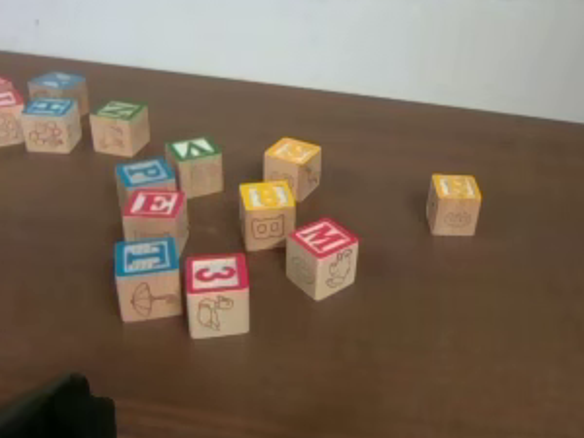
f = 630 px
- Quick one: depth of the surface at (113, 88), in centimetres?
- 60.1 cm.
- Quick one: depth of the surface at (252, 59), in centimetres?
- 61.8 cm.
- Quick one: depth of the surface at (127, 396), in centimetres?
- 31.4 cm.
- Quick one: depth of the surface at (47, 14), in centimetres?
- 63.4 cm.
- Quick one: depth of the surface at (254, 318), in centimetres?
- 35.7 cm.
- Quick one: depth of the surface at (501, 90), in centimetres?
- 58.4 cm.
